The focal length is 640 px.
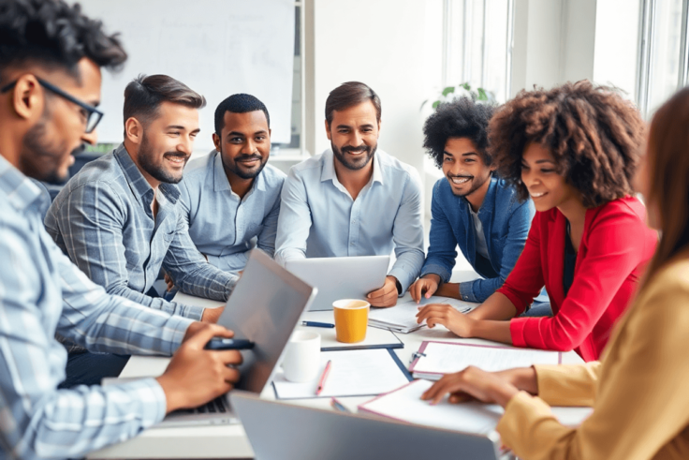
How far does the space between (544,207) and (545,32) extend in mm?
1991

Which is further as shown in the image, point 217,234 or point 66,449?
point 217,234

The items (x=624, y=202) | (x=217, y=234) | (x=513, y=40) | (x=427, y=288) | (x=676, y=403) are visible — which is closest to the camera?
(x=676, y=403)

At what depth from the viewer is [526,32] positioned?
3346 millimetres

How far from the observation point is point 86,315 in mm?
1305

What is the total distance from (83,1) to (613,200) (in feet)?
13.4

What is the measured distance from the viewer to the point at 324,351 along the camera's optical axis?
1.41 metres

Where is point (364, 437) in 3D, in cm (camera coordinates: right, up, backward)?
(3, -28, -88)

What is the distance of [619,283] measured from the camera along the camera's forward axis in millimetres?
1499

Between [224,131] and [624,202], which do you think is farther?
[224,131]

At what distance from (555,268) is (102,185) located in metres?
1.26

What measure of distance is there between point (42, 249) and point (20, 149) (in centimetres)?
17

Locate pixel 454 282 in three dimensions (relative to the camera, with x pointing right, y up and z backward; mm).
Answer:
(347, -165, -2023)

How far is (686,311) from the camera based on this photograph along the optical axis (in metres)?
0.78

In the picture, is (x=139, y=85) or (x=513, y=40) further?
(x=513, y=40)

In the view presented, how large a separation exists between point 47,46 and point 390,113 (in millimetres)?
4203

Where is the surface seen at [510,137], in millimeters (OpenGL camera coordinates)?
(459, 256, -1770)

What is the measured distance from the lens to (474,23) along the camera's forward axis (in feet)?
17.8

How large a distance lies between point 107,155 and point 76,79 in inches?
36.8

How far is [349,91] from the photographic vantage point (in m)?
2.47

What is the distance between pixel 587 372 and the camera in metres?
1.20

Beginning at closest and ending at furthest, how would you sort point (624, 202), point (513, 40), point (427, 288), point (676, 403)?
point (676, 403), point (624, 202), point (427, 288), point (513, 40)

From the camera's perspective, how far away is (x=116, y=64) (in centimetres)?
117
